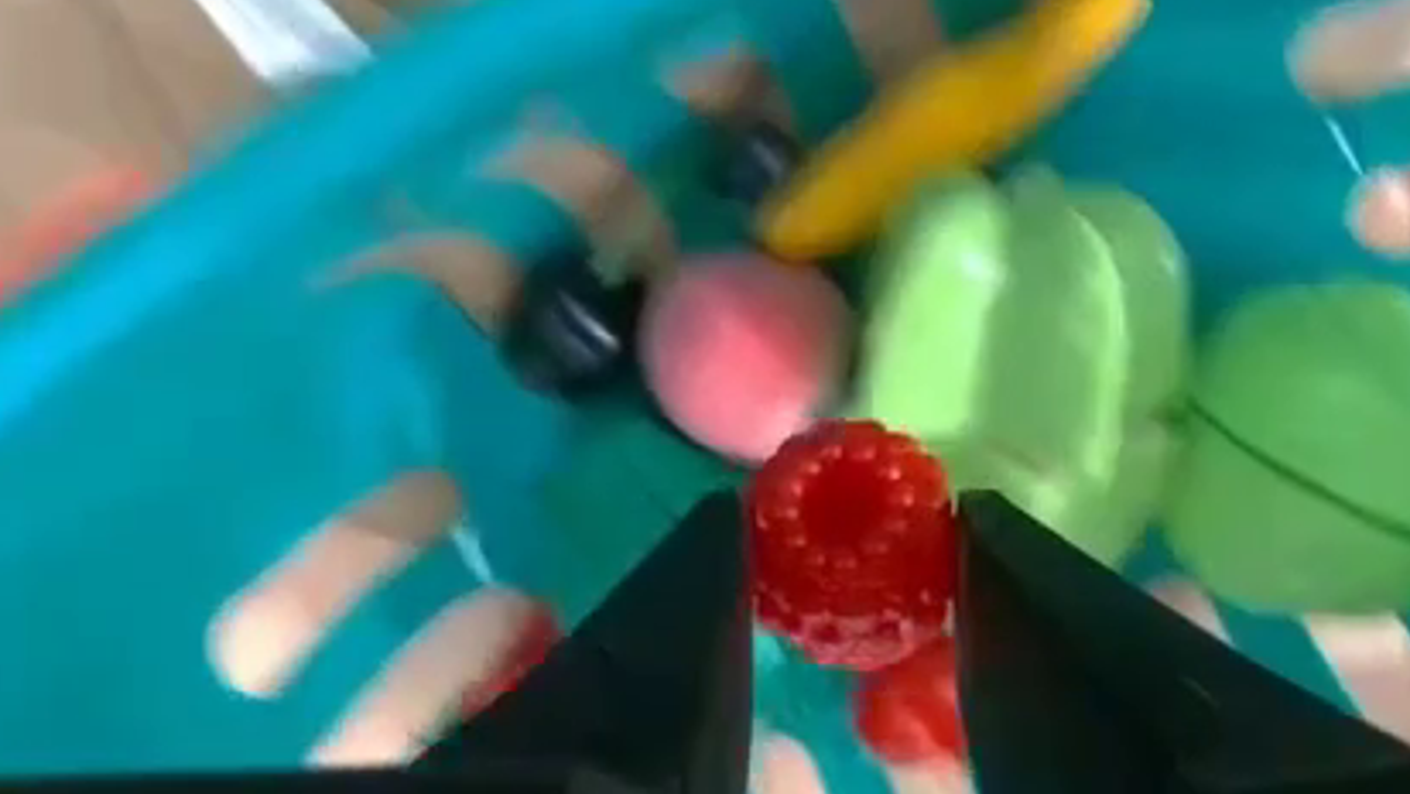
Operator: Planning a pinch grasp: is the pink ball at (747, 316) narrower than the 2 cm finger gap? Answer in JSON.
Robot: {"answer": false}
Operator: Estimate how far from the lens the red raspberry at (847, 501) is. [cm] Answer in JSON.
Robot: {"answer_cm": 10.5}
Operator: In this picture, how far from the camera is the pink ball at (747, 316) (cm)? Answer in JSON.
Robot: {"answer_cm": 15.9}
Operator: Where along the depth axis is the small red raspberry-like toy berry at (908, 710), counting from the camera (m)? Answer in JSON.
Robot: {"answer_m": 0.171}
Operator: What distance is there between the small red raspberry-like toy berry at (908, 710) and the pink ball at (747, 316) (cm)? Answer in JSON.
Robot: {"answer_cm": 6.6}
